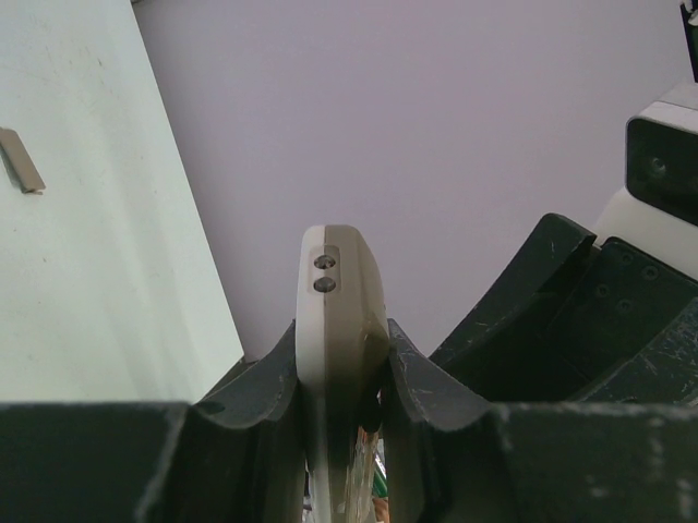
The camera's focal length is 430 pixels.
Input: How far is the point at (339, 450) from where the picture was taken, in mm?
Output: ~100 millimetres.
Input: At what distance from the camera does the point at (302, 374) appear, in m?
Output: ~0.09 metres.
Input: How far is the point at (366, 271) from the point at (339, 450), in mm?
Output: ~44 millimetres.
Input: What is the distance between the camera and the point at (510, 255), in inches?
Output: ~31 inches.
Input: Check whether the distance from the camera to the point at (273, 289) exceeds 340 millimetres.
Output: Yes.
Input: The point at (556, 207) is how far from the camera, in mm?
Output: ~776 millimetres.
